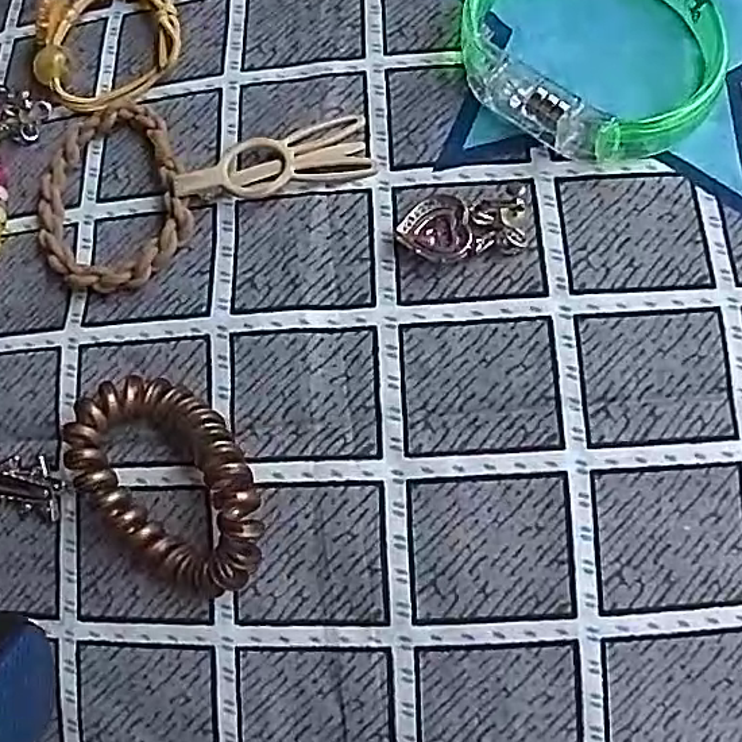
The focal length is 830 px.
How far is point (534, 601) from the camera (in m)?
0.186
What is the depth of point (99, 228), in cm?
22.5
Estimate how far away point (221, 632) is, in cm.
19.1
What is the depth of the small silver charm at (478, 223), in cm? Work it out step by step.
True span ≈ 3.7 cm
Edge pixels: (394, 232), (536, 218)
Span in the image = sqrt((536 - 394)^2 + (232 - 218)^2) = 143 px
Depth = focal length * true span / span in the image = 830 * 3.7 / 143 = 21.5 cm
